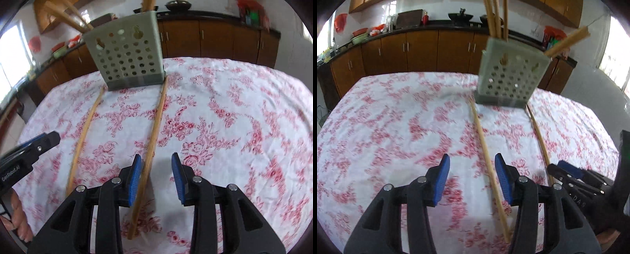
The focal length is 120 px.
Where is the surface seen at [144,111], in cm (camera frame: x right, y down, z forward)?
(-1.8, -2.3, 17.7)

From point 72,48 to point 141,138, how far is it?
186.1 cm

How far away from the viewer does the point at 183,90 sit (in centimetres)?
19.5

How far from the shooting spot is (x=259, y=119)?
132 mm

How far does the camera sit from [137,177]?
0.092 meters

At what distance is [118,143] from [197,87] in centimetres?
16.0

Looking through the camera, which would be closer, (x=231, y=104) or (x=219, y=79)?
(x=231, y=104)

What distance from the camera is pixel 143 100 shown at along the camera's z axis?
0.640ft

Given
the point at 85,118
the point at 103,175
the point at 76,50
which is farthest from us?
the point at 76,50

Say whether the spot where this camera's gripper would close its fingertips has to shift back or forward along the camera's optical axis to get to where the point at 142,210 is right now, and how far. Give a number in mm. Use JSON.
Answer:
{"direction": "back", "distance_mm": 34}

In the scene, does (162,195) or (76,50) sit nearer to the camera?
(162,195)

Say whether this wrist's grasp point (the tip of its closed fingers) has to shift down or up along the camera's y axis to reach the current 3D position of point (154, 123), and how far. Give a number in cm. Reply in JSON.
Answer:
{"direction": "up", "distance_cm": 4.1}

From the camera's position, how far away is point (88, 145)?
154 millimetres

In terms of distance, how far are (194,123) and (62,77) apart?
1.916 meters

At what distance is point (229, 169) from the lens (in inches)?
4.10

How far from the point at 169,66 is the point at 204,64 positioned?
0.089 meters

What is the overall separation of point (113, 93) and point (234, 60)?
1.448 meters

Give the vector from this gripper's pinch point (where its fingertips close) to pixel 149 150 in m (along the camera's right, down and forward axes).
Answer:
(-0.008, -0.011, 0.005)

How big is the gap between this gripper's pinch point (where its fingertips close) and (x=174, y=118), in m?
0.061

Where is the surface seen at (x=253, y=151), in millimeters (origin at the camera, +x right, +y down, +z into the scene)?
(116, 30, 108)

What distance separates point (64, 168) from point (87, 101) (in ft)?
0.500

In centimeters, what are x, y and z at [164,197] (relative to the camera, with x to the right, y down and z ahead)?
(0.7, 6.8, 10.0)

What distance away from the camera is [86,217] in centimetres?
4.8

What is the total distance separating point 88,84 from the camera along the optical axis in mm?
293

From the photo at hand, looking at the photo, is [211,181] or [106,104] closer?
[211,181]

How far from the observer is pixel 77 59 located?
3.848 feet

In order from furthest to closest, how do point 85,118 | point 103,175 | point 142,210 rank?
1. point 85,118
2. point 103,175
3. point 142,210
